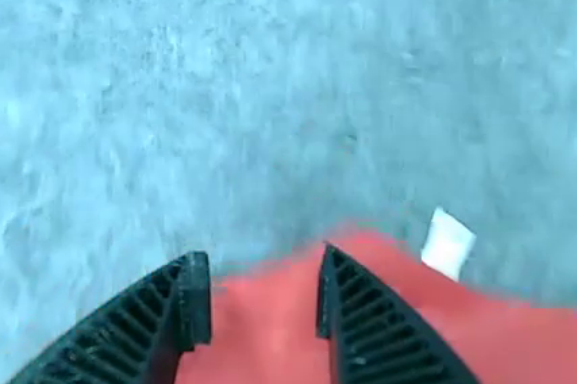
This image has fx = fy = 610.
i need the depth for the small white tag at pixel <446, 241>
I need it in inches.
Around 6.8 inches
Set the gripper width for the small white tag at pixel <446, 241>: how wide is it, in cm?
Around 1.3 centimeters
